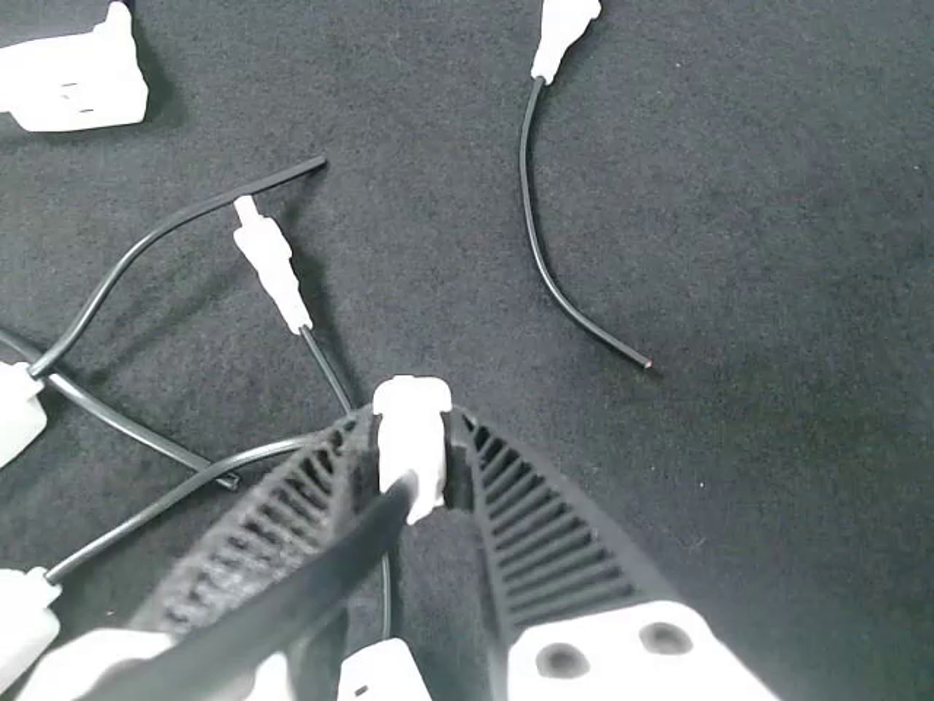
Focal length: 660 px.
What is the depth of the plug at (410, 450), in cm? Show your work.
Real size: about 1.3 cm
Edge pixels: (378, 450), (444, 450)
Apparent size = 444 - 378 = 66 px
Depth = focal length * real size / apparent size = 660 * 1.3 / 66 = 13.0 cm
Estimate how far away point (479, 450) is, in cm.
12.2
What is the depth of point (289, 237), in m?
0.24
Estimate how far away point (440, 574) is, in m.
0.20
